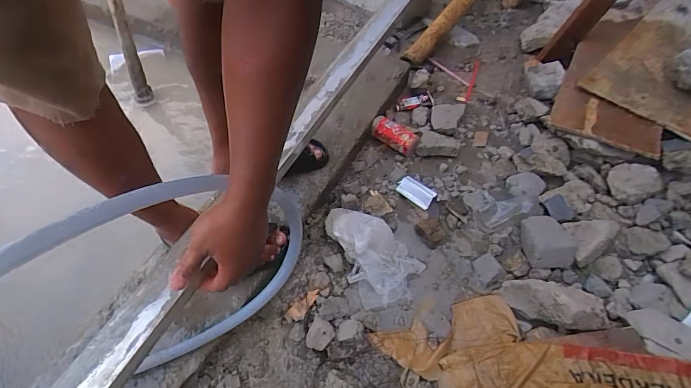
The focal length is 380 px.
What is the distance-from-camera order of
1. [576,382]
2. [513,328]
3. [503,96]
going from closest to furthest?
[576,382] < [513,328] < [503,96]

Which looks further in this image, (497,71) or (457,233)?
(497,71)

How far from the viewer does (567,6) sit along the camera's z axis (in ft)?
4.672

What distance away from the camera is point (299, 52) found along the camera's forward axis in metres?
0.369

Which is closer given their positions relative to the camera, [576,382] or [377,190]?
[576,382]

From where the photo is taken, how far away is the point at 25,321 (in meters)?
0.753

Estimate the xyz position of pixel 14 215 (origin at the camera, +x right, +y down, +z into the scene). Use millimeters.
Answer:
(-799, 52, 929)

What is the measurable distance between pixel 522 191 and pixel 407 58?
23.74 inches

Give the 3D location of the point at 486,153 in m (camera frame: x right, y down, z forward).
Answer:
(0.371, -0.107, 1.015)

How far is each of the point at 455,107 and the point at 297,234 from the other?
69.6 cm

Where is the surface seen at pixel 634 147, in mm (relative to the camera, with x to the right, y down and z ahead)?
(679, -110, 905)

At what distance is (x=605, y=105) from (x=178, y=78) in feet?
4.251

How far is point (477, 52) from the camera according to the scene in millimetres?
1374

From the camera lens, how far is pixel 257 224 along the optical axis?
1.440 ft

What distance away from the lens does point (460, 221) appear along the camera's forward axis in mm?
864

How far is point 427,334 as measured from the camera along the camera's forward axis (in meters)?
0.706

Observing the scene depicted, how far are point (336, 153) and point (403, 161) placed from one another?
0.188 metres

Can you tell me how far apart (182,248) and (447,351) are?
1.606 feet

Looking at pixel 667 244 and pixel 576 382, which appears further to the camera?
pixel 667 244

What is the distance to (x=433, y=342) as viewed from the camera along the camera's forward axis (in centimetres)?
69.8

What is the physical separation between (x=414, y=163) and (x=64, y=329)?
84.3 cm

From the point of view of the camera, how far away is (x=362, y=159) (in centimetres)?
97.8

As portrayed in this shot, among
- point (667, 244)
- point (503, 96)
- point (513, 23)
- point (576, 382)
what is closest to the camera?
point (576, 382)
